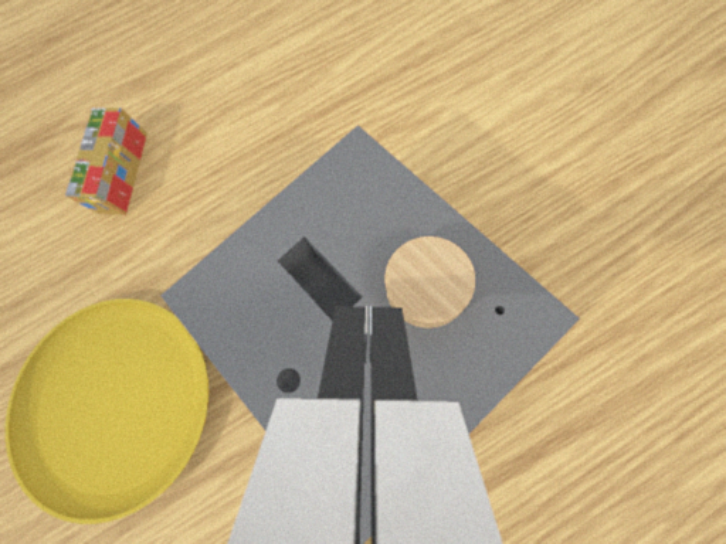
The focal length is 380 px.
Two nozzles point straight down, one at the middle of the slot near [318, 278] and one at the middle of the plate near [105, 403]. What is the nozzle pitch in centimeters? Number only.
17.9

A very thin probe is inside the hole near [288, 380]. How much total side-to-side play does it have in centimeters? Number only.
1.3

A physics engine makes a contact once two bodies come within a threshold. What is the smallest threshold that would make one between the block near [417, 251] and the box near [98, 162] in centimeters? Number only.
12.6

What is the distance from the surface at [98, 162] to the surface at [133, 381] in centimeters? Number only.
17.3

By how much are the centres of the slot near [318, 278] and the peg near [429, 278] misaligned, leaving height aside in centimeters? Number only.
6.1

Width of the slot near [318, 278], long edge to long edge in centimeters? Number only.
2.2

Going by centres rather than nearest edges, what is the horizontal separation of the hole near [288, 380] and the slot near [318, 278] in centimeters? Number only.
5.8

